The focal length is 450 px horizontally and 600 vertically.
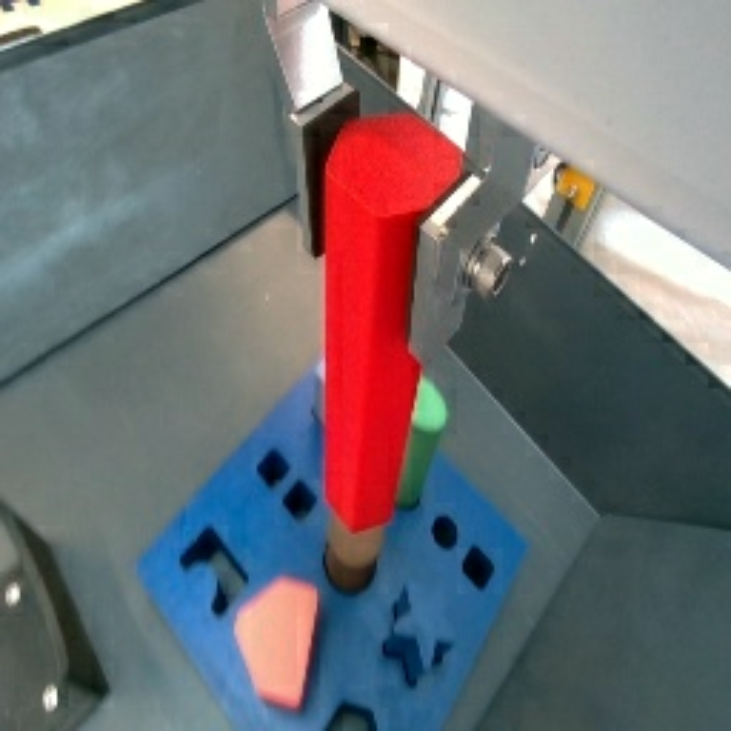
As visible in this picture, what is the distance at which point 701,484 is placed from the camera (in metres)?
0.37

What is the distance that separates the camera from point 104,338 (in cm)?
49.0

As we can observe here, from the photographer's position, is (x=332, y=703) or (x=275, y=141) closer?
(x=332, y=703)

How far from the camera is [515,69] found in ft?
0.24

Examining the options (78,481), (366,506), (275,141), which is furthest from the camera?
(275,141)

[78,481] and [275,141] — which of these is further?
[275,141]

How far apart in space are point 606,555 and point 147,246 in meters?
0.54

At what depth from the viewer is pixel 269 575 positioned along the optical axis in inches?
13.70

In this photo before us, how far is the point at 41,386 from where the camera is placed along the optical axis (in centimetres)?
45.7

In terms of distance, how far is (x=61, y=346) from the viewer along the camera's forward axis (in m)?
0.48

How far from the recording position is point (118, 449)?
1.428ft

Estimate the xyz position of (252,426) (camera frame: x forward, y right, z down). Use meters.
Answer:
(0.458, -0.107, 0.047)

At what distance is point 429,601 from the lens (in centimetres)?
30.1

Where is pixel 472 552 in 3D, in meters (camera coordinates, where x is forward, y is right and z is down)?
(0.378, 0.098, 0.119)

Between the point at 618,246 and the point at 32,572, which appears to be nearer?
the point at 32,572

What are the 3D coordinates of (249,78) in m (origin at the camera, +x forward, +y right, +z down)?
(0.576, -0.140, -0.280)

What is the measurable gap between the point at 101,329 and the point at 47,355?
56 mm

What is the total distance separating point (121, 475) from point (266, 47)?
1.449 ft

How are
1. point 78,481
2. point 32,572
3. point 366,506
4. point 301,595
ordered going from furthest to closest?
point 78,481 > point 32,572 > point 301,595 > point 366,506

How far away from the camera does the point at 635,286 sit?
1.475 ft

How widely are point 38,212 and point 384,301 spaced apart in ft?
1.59

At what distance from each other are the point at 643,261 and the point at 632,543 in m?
0.21

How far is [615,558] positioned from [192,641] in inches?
14.26
